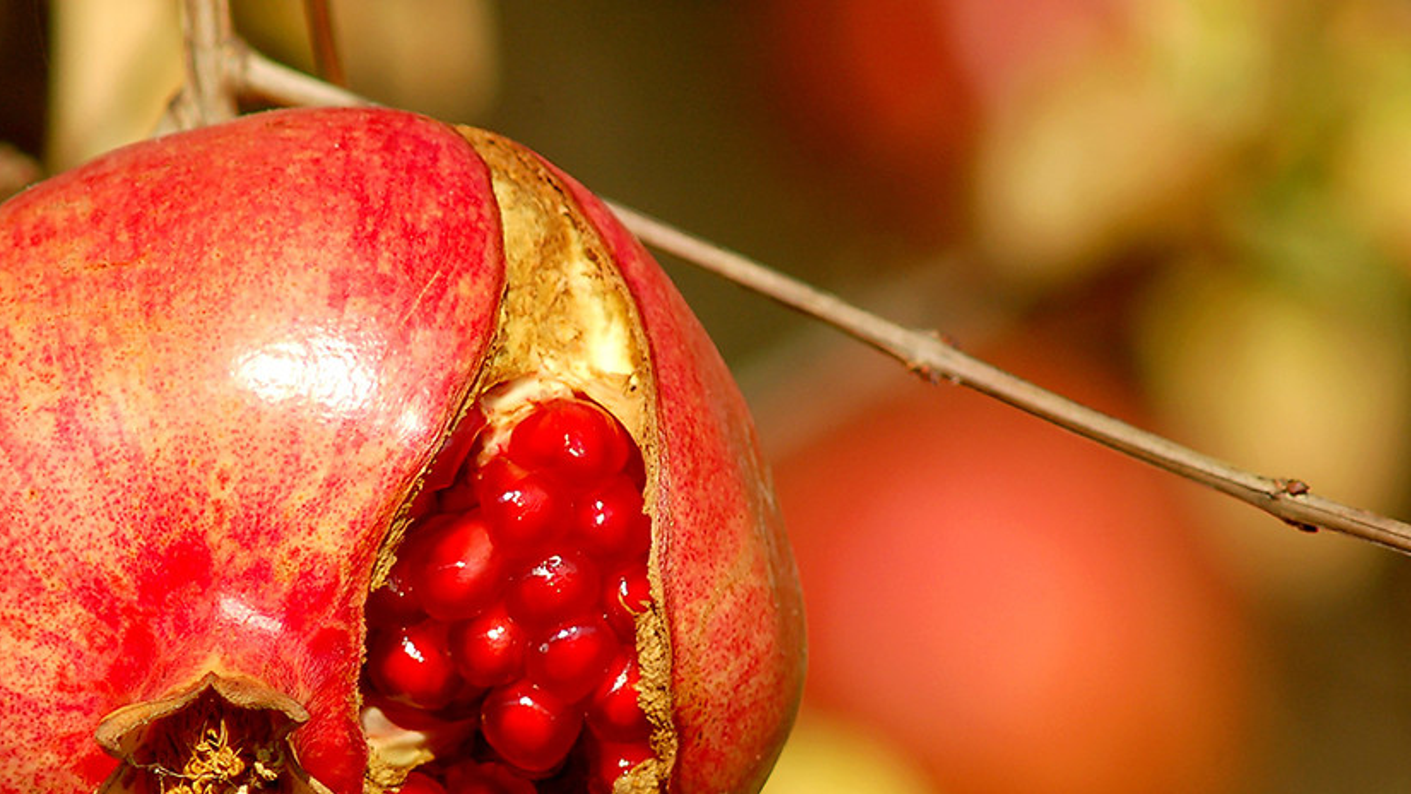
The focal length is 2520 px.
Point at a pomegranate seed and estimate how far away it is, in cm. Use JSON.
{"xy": [572, 440], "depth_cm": 21.8}
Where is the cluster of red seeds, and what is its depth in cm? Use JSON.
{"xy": [513, 681], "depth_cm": 22.1}
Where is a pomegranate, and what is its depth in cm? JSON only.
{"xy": [303, 568], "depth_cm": 20.1}
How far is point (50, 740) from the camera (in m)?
0.201
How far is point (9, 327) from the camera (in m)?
0.205
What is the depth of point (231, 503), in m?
0.199
